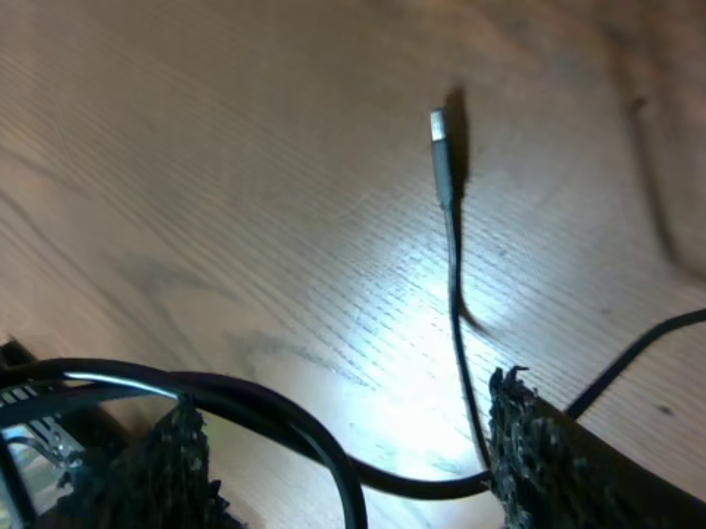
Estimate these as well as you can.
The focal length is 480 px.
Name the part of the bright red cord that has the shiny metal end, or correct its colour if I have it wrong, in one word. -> Black
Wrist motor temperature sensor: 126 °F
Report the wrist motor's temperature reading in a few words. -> 126 °F
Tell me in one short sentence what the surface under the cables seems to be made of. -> It seems to be made of wood or a wood-look laminate.
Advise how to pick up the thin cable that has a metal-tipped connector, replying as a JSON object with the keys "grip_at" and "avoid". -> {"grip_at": "the plastic housing behind the metal tip", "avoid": "squeezing the metal tip or yanking the cord"}
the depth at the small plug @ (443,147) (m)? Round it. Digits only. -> 0.22
